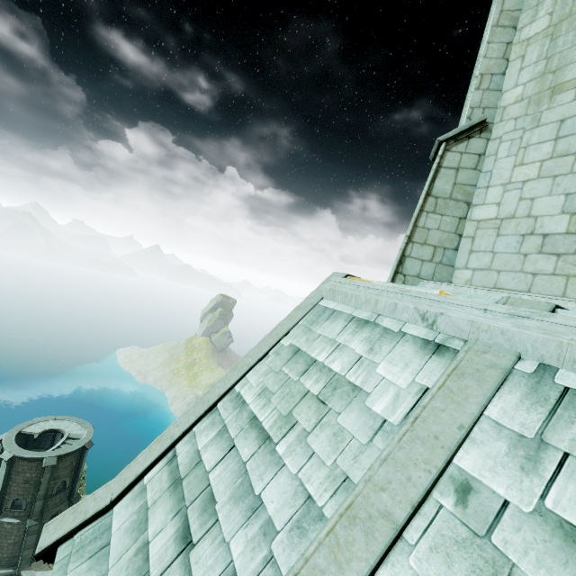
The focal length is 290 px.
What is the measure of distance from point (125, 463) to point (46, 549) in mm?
61879

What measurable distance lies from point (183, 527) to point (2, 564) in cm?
3719

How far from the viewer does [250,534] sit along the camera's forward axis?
3.44 metres

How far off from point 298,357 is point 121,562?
3.96 metres

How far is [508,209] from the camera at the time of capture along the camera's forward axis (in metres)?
5.59

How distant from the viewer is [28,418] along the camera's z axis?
199ft

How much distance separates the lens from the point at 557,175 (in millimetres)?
5035

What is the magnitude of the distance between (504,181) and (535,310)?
363cm

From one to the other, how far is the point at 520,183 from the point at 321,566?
6.81 meters

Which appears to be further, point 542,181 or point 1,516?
point 1,516

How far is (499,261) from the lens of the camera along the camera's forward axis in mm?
5527

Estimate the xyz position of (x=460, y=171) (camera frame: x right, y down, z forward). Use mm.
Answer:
(3803, -2572, 6355)

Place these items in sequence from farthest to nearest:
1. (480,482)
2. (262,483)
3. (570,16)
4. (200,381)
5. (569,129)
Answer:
(200,381) > (570,16) > (569,129) > (262,483) > (480,482)

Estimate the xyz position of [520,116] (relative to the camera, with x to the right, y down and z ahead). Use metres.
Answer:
(4.67, -3.44, 5.78)

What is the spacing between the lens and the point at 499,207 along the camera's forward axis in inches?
226

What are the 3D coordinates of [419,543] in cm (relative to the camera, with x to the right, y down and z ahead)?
(116, 225, 254)

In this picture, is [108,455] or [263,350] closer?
[263,350]

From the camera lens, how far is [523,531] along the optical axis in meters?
2.25

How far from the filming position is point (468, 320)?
151 inches

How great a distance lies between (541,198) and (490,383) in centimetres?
404

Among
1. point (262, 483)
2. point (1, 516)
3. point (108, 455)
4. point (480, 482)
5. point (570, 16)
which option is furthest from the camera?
point (108, 455)

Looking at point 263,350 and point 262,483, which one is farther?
point 263,350

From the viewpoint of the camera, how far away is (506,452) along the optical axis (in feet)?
8.80
